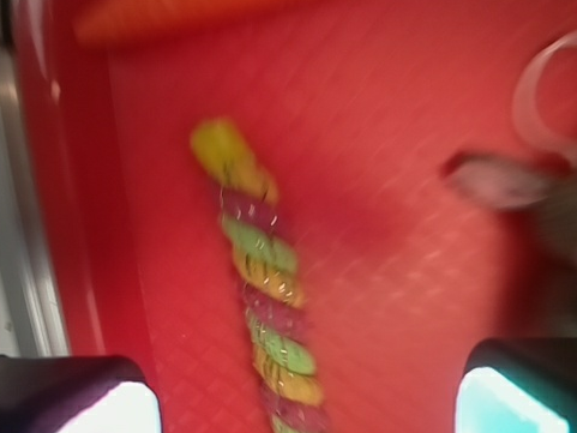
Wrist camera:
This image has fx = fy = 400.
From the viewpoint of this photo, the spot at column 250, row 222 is 11 cm away.
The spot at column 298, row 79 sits 11 cm from the camera.
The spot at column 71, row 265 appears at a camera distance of 11 cm.
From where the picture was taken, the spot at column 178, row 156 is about 12 cm away.
